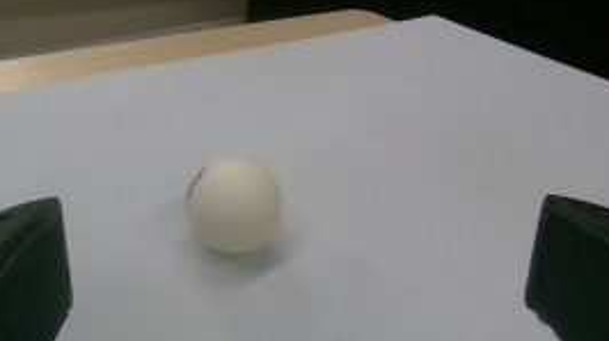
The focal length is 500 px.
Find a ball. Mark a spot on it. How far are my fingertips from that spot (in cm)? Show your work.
Where the fingertips would meet: pixel (289, 218), depth: about 11.4 cm
Ball: pixel (234, 207), depth: about 19.1 cm
Forward = object depth - fingertip depth = 19.1 - 11.4 = 7.7 cm
Right of the fingertips: about -1.4 cm
Down from the fingertips: about 0.1 cm
Total distance = sqrt(forward^2 + right^2 + down^2) = sqrt(7.7^2 + (-1.4)^2 + 0.1^2) = 7.8 cm
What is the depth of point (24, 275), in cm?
7.1
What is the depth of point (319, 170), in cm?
27.0
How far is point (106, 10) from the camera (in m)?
1.477
